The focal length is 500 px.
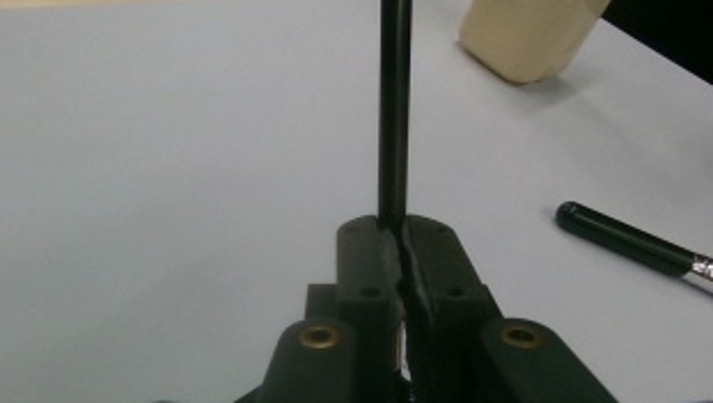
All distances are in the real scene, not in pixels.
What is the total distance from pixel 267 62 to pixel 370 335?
0.942 ft

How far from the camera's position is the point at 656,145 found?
407 millimetres

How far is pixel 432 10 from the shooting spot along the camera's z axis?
0.476 meters

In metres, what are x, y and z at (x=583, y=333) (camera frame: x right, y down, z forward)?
(0.111, 0.065, 0.243)

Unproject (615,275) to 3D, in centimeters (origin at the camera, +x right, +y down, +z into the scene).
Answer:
(14.5, 4.2, 28.0)

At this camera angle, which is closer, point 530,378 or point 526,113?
point 530,378

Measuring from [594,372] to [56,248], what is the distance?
242 millimetres

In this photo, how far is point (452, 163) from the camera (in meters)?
0.312

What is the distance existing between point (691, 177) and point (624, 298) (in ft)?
0.572

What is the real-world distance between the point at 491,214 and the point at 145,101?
0.672 feet

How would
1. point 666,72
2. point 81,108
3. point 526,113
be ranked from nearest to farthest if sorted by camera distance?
point 81,108 < point 526,113 < point 666,72

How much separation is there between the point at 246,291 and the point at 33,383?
8.1cm

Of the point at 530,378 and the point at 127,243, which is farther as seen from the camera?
the point at 127,243

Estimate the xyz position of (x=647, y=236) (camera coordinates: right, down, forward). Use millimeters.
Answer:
(168, 21, 289)

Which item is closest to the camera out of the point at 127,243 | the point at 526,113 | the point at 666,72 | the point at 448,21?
the point at 127,243

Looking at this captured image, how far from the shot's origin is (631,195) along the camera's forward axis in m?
0.344

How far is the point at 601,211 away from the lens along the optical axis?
320 millimetres

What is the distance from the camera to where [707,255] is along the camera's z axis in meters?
0.318

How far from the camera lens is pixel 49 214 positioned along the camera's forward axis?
0.208 metres

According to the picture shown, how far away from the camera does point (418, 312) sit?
8.3cm

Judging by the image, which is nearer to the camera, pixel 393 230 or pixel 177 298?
pixel 393 230

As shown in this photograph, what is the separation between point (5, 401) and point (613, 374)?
0.247 metres

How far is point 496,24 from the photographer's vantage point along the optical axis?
15.49 inches
